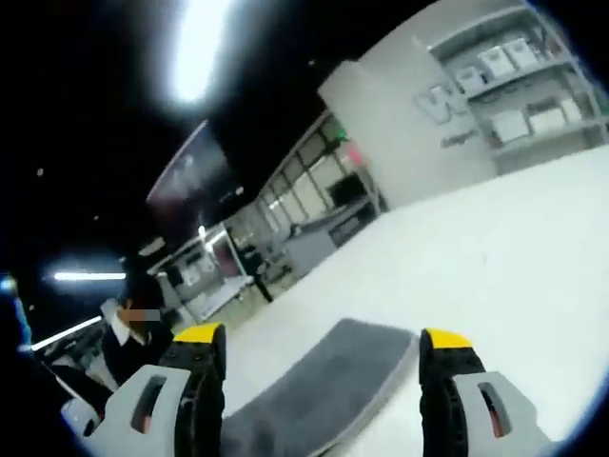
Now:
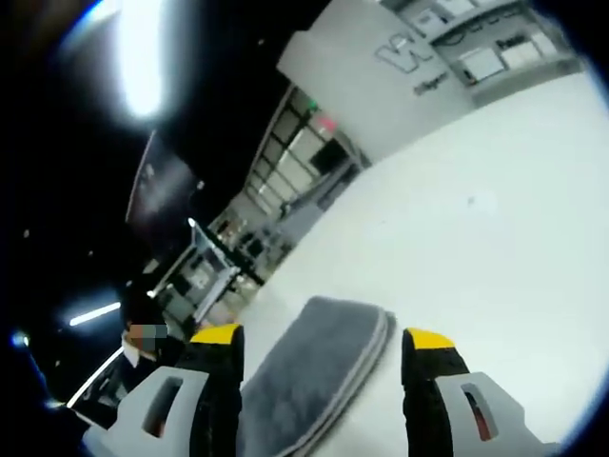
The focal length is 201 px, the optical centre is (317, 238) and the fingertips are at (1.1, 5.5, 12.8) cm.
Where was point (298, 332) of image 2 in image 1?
[330, 347]
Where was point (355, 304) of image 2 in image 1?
[388, 328]
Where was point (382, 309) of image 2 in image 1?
[413, 334]
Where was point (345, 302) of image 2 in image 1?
[378, 326]
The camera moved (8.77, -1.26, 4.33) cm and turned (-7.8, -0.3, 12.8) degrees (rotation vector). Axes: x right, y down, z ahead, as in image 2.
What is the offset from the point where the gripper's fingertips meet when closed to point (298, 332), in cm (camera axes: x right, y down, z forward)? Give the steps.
Match in image 1: (330, 347)
Lens distortion: too large to triangulate
Depth ~ 28.8 cm
Right of the camera ~ -3.0 cm
Down from the camera ~ 14.7 cm
From the fingertips = (right, down, depth) - fingertips = (-3.0, 14.7, 28.8) - (1.1, 5.5, 12.8) = (-4.1, 9.2, 16.0) cm
Between the fingers? no
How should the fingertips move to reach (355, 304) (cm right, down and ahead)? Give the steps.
Match in image 1: (388, 328)
Lens distortion: too large to triangulate
Depth ~ 24.9 cm
Right of the camera ~ 4.9 cm
Down from the camera ~ 8.6 cm
From the fingertips = (right, down, depth) - fingertips = (4.9, 8.6, 24.9) - (1.1, 5.5, 12.8) = (3.8, 3.1, 12.1) cm
Between the fingers? no
